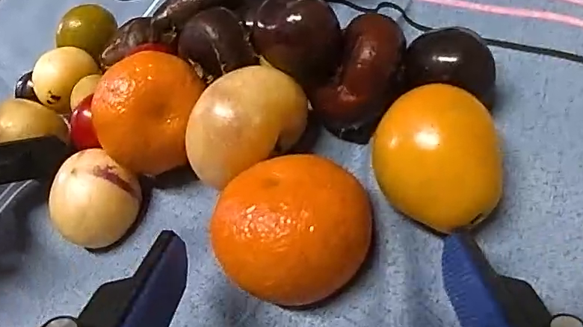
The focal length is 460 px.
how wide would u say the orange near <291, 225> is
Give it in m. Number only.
0.044
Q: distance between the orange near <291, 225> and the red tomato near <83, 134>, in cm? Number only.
11.9
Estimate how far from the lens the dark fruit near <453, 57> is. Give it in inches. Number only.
5.4
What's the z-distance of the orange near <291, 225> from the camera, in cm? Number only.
11.1
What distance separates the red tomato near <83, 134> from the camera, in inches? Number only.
7.1
